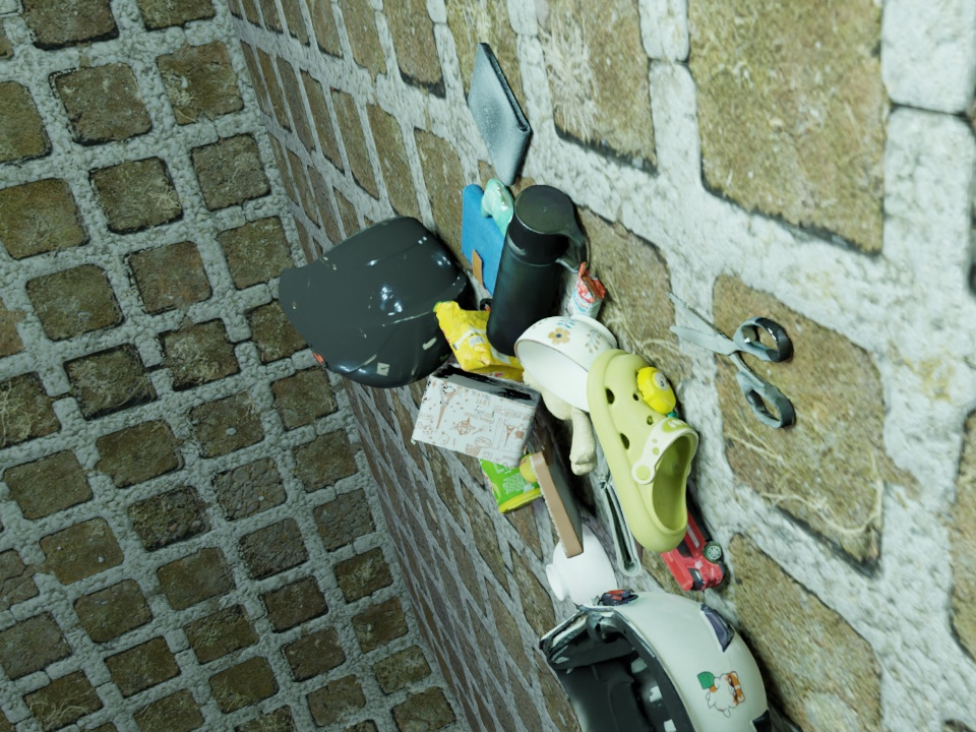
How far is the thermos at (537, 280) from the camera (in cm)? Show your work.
Edge pixels: (549, 185), (513, 355)
True size across the view ≈ 18.5 cm
Size in the image = √((549 − 513)² + (355 − 185)²) = 174 px
Focal length ≈ 930 px
Distance from the camera = focal length × true size / size in the image = 930 × 18.5 / 174 = 98.9 cm
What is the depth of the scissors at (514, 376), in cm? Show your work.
Edge pixels: (490, 346), (532, 432)
True size across the view ≈ 13.2 cm
Size in the image = √((532 − 490)² + (432 − 346)²) = 96 px
Distance from the camera = focal length × true size / size in the image = 930 × 13.2 / 96 = 127.9 cm
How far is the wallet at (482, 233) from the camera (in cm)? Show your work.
Edge pixels: (482, 189), (482, 285)
True size across the view ≈ 11.6 cm
Size in the image = 285 − 189 = 96 px
Distance from the camera = focal length × true size / size in the image = 930 × 11.6 / 96 = 112.4 cm
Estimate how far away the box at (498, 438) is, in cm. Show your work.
Edge pixels: (420, 406), (582, 529)
True size across the view ≈ 24.6 cm
Size in the image = √((582 − 420)² + (529 − 406)²) = 203 px
Distance from the camera = focal length × true size / size in the image = 930 × 24.6 / 203 = 112.7 cm
